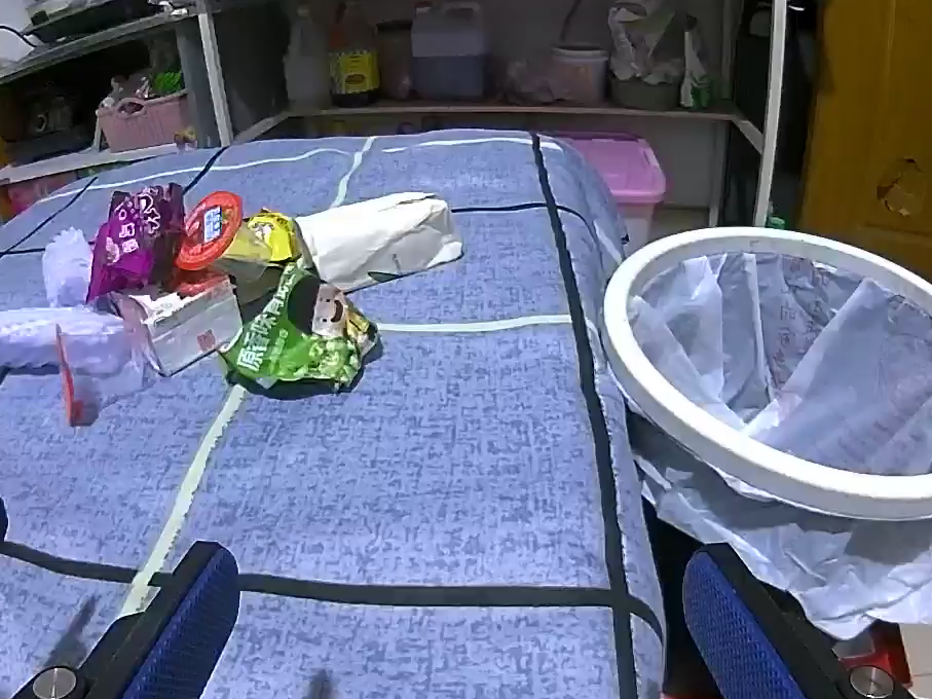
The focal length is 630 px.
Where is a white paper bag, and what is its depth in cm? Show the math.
Position in the image: (379, 235)
Opposite edges: (368, 199), (389, 275)
Apparent size = sqrt((389 - 368)^2 + (275 - 199)^2) = 79 px
Physical size: about 4.5 cm
Distance = focal length * physical size / apparent size = 630 * 4.5 / 79 = 35.9 cm
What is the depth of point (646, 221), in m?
1.009
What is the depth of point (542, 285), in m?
0.334
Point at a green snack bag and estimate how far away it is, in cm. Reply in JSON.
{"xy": [302, 338], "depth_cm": 28.2}
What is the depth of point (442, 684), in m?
0.166
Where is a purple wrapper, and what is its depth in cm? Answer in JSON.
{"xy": [133, 241], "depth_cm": 29.7}
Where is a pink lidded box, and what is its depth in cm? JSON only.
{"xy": [626, 174], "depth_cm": 103.6}
